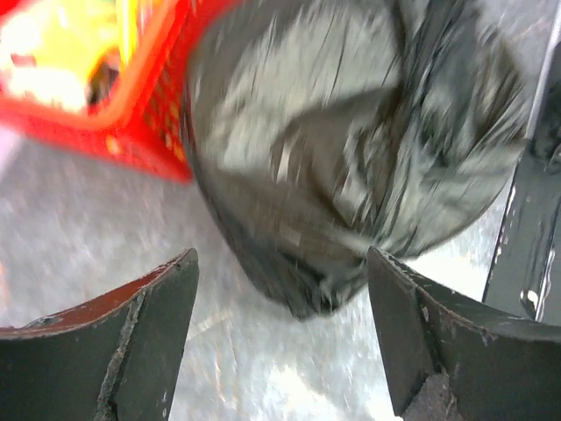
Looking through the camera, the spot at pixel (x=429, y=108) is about 239 millimetres away.
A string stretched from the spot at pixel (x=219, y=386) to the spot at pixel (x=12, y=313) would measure 302 millimetres.
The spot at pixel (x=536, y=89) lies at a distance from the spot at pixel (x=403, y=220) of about 423 millimetres.
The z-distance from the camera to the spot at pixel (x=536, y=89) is 493 millimetres.
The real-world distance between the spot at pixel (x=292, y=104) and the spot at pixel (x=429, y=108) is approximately 97 millimetres.
